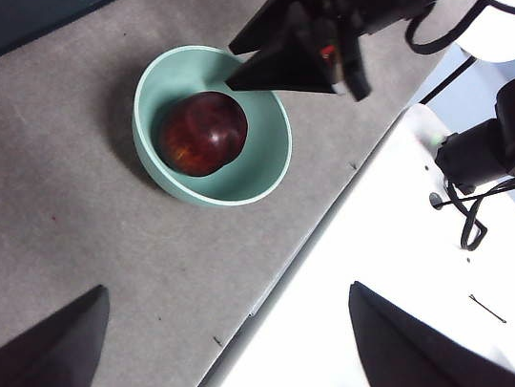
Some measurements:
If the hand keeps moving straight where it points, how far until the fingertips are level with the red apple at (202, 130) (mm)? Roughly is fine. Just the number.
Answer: 180
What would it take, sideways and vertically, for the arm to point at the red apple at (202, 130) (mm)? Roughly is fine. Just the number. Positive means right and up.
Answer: (-20, +8)
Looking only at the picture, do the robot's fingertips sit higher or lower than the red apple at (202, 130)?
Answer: lower
